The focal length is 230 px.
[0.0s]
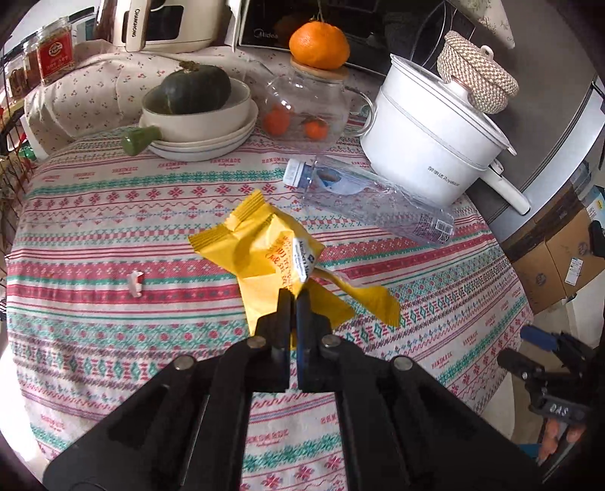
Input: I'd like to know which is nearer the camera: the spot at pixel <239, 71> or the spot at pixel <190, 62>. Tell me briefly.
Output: The spot at pixel <190, 62> is nearer.
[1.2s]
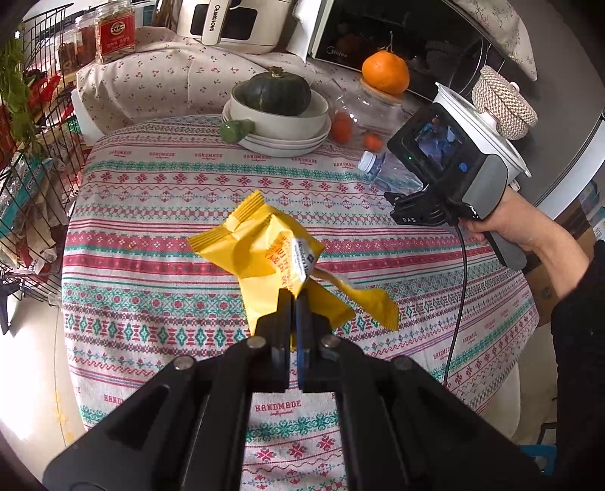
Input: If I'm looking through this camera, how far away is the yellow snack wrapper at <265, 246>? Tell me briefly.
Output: Estimated at 134 mm.
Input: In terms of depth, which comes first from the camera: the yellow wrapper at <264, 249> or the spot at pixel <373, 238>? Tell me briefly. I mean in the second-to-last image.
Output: That would be the yellow wrapper at <264, 249>.
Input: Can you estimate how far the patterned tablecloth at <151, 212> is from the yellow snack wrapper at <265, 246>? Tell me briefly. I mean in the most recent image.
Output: Around 178 mm, point to point.
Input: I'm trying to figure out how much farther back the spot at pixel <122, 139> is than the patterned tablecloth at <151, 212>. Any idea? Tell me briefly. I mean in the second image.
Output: Roughly 42 mm farther from the camera.
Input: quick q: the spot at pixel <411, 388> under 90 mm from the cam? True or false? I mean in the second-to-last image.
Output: True.
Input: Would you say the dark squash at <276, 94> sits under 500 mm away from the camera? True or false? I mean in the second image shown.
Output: True.
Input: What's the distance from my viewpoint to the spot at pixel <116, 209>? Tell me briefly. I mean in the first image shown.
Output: About 209 mm from the camera.
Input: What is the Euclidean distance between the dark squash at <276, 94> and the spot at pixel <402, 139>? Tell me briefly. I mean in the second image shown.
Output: They're about 176 mm apart.
